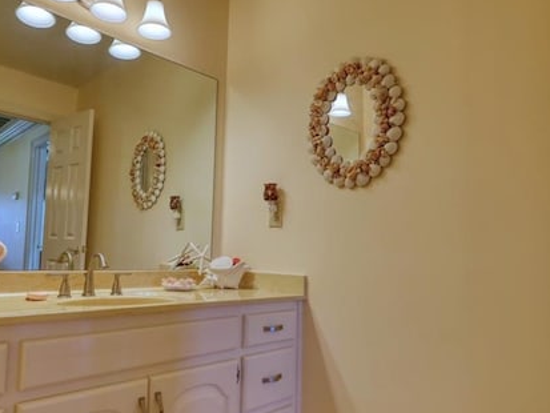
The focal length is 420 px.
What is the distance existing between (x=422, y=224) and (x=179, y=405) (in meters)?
1.07

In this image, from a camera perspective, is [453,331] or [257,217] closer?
[453,331]

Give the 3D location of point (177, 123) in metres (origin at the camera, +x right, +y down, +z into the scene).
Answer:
(-0.52, -0.44, 2.21)

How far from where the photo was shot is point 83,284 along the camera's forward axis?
1715 mm

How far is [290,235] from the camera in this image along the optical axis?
1.99 meters

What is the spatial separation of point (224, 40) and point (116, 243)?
1322 mm

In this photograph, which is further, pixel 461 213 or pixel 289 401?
pixel 289 401

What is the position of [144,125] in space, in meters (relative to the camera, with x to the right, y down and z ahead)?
(-0.66, -0.41, 2.08)

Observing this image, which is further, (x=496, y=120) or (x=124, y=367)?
(x=496, y=120)

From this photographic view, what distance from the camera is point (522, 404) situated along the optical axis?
4.47ft

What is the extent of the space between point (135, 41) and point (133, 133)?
1.44 feet

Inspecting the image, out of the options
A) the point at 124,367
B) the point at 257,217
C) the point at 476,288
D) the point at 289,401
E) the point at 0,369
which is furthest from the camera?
the point at 257,217

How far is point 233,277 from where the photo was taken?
202 cm

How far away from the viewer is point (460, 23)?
1.60 metres

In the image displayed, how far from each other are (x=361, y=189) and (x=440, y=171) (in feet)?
1.01

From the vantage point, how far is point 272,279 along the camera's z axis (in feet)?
6.57

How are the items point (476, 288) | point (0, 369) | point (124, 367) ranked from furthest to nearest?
point (476, 288) → point (124, 367) → point (0, 369)

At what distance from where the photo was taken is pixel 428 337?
1.56m

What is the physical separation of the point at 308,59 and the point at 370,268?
102 cm

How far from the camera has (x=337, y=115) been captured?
6.19 feet

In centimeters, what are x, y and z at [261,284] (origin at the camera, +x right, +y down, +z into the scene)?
(-7, 38, 204)

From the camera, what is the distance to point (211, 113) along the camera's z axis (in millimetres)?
2345

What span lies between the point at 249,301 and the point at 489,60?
3.91 feet
